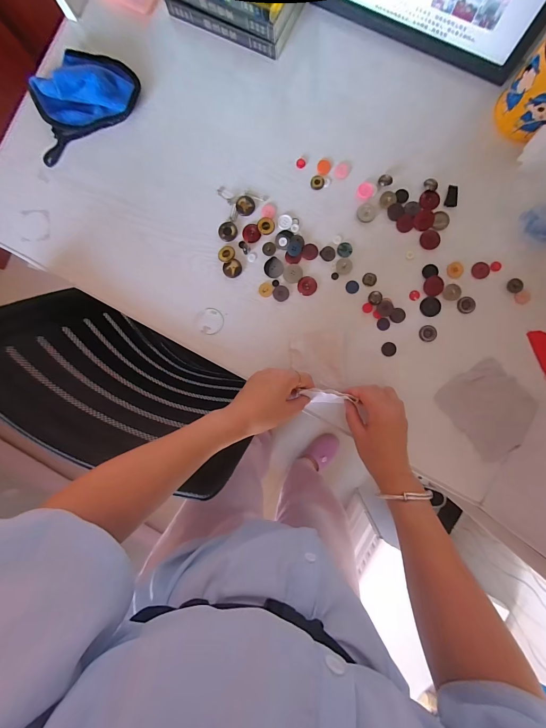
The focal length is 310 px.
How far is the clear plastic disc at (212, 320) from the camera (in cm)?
48.2
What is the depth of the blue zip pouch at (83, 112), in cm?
48.4
